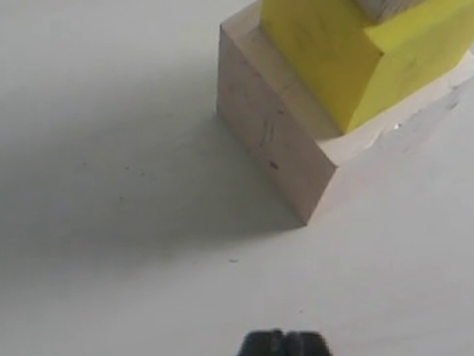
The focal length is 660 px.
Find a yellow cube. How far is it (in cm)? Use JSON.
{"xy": [359, 66], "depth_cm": 21.8}
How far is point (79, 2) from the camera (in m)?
0.355
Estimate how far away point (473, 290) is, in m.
0.326
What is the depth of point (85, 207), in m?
0.317
